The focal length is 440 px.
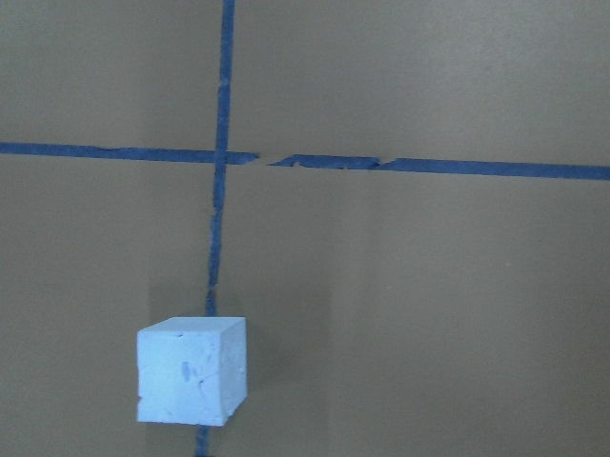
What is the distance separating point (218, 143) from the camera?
0.356 m

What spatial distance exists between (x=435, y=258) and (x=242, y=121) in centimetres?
18.5

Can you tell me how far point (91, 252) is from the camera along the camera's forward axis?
0.368 m

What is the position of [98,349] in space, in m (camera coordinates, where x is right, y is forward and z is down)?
(-0.172, 0.365, 0.102)

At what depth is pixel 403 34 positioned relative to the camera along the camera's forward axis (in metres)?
0.340

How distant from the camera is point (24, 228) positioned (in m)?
0.377

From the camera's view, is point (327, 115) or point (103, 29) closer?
point (327, 115)

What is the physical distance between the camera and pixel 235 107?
1.165ft

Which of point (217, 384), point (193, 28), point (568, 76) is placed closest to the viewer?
point (217, 384)

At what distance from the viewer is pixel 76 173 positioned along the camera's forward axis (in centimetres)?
37.2

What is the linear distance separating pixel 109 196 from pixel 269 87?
0.161 metres

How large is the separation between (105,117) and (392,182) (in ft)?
0.799

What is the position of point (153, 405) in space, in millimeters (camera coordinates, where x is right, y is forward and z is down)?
(-100, 290, 117)

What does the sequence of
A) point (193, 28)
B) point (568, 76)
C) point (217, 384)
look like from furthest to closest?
1. point (193, 28)
2. point (568, 76)
3. point (217, 384)

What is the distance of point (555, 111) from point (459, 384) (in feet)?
0.700

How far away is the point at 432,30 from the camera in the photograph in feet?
1.106

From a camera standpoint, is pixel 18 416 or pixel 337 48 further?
pixel 18 416

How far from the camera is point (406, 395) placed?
332mm

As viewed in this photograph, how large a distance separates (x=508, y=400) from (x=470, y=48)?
0.264 meters

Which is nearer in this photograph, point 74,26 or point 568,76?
point 568,76

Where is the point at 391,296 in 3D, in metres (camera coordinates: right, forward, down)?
(0.065, 0.336, 0.053)

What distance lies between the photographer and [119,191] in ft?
1.202
